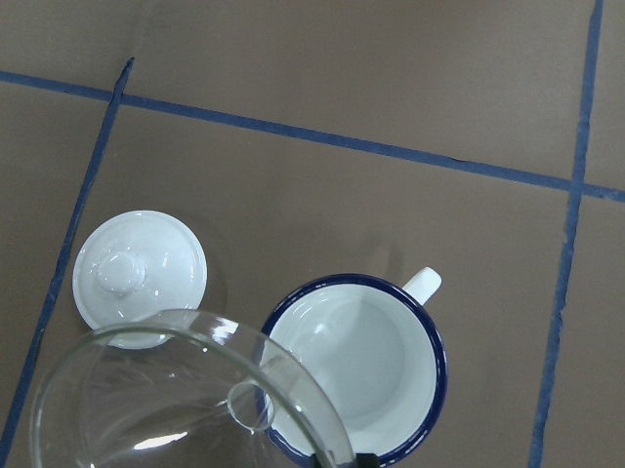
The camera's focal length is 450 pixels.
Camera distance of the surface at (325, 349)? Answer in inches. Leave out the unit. 11.8
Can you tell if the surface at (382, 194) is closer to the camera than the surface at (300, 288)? no
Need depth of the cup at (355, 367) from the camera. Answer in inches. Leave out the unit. 11.7
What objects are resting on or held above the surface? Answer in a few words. A mug, a white lid-like disc, a clear glass-like vessel
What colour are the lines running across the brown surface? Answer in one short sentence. The lines are dark blue.
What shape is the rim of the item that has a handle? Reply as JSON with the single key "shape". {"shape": "round"}
